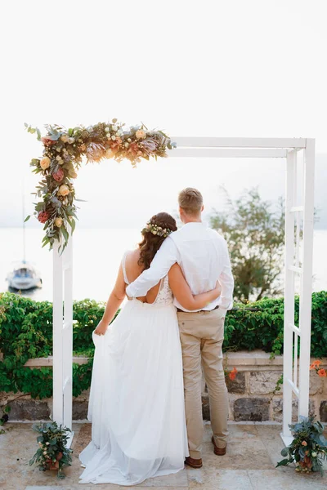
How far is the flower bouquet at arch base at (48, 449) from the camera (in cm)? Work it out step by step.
Endpoints: (50, 421), (50, 470)
Physical size: about 31.0 cm
Size in pixels = 470 - 421 = 49 px
Focal length: about 450 px
Depth = focal length * physical size / size in pixels = 450 * 31.0 / 49 = 284.7 cm
